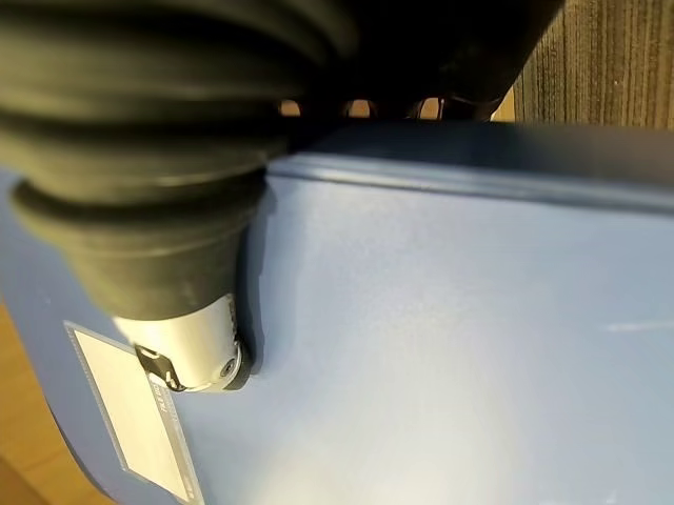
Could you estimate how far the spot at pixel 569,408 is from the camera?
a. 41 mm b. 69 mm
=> b
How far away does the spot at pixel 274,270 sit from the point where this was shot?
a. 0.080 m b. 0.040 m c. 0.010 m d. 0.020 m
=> a
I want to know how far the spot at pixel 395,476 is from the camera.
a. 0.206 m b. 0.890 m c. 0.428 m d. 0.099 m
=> d
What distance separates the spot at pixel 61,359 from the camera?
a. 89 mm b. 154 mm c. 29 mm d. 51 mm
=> b
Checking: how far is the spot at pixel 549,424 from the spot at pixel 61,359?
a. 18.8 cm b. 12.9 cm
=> a
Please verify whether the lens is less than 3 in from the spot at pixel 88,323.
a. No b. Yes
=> a
